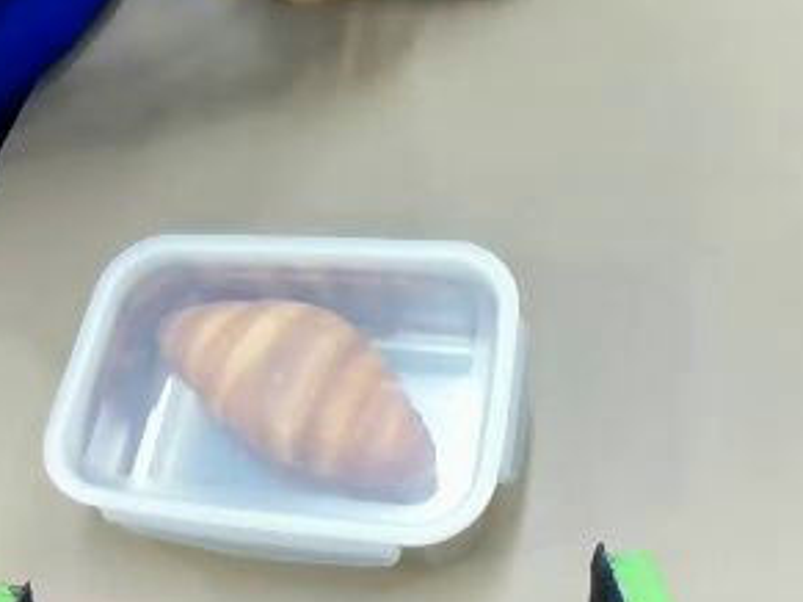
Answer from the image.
Question: Poking the croissant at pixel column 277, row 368 so it moves toward the image's vertical centre line: right or left side?
Answer: left

Question: Which way should the gripper drift, left or right, to bump into the croissant?
Answer: left

